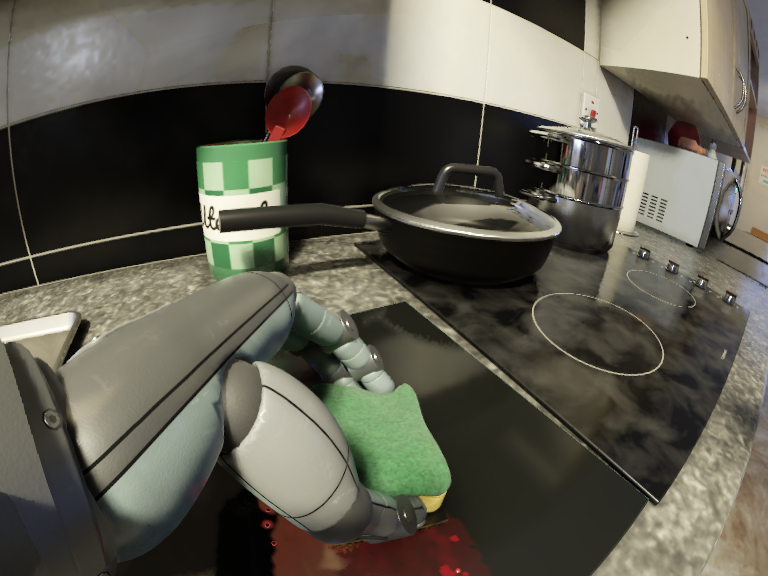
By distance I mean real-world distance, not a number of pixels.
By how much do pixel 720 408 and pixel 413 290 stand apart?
0.38 m

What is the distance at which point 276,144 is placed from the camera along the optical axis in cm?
36.3

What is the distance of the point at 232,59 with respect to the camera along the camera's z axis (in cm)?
37.3

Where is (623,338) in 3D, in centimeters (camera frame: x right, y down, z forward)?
(27.0, 5.7, 32.7)

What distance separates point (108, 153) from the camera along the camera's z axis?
34.5cm

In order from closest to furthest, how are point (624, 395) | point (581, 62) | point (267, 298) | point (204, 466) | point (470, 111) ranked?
1. point (204, 466)
2. point (267, 298)
3. point (624, 395)
4. point (470, 111)
5. point (581, 62)

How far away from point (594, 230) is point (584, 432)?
1.513 ft

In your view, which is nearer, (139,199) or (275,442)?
(275,442)

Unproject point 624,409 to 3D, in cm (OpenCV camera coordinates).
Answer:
(20.0, 10.1, 23.0)

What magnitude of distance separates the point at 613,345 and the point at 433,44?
0.53 meters

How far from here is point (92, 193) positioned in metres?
0.35

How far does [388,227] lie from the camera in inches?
16.32

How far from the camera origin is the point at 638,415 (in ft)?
0.73

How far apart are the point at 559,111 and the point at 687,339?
0.60 m

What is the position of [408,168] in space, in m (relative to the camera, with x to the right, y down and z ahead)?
(0.042, -0.206, 0.577)

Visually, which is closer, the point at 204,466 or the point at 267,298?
the point at 204,466

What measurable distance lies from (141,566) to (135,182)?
1.494 feet

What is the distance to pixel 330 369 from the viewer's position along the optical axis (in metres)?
0.21

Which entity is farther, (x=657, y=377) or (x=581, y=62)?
(x=581, y=62)

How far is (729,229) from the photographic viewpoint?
2.865 feet

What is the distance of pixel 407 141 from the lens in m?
0.55

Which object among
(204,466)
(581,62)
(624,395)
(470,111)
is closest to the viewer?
(204,466)

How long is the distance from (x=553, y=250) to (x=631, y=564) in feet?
1.75
